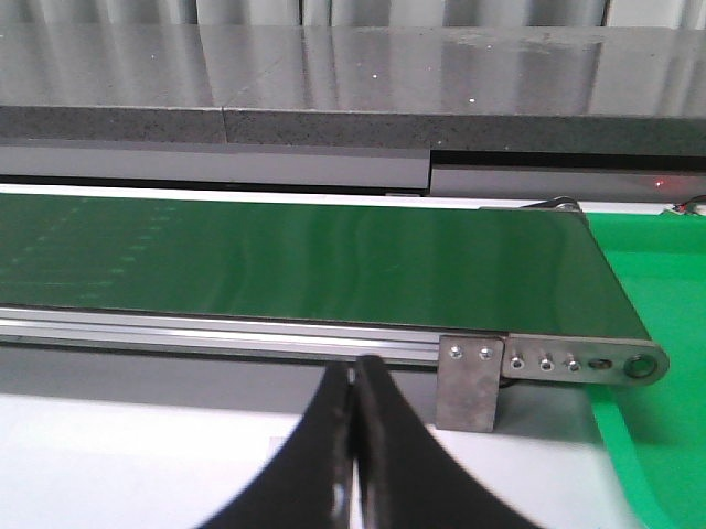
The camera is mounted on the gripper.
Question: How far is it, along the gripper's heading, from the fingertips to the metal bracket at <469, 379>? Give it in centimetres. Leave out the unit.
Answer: 15.4

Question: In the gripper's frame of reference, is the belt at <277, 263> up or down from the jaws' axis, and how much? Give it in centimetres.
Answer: down: 5.9

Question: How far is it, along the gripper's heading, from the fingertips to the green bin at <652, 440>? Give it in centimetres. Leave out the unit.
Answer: 14.7

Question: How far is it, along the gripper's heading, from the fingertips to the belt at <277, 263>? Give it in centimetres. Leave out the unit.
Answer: 22.9

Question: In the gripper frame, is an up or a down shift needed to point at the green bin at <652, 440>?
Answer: down

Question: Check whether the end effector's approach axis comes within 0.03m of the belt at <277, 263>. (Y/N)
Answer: N

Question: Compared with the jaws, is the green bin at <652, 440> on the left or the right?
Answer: right

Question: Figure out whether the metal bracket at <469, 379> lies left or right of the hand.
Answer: right

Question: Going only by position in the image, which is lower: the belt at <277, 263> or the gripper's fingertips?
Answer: the gripper's fingertips

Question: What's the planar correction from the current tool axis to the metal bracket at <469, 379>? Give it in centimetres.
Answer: right: 6.3; down: 9.9

